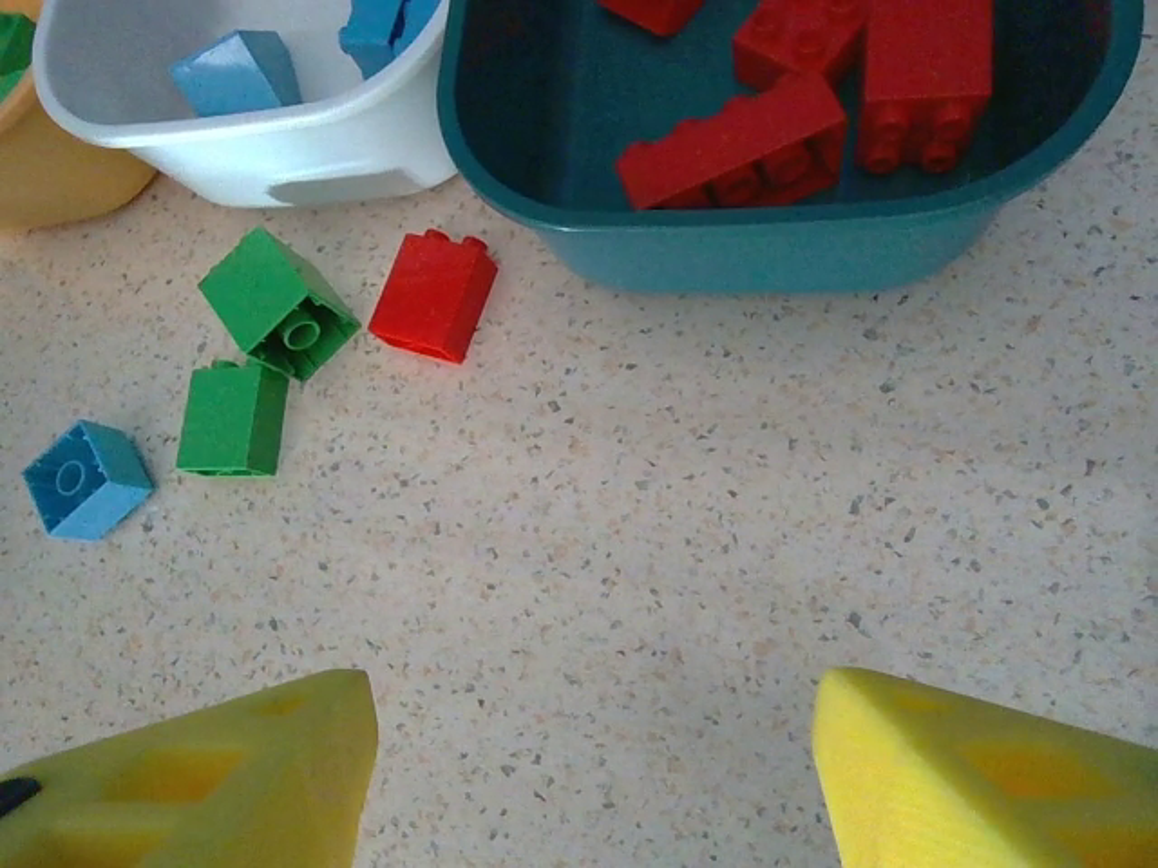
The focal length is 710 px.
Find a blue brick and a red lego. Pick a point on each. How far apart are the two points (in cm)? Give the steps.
Blue brick: at (91, 480), depth ≈ 25.7 cm
Red lego: at (440, 281), depth ≈ 24.1 cm
Difference across the image ≈ 14.8 cm
Depth difference = 25.7 − 24.1 = 1.6 cm
Distance = √(difference across the image² + depth difference²) = √(14.8² + 1.6²) = 14.9 cm
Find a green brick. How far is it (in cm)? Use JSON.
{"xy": [279, 308], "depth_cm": 23.7}
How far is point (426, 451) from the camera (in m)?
0.245
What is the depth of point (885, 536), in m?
0.199
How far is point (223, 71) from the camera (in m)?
0.261
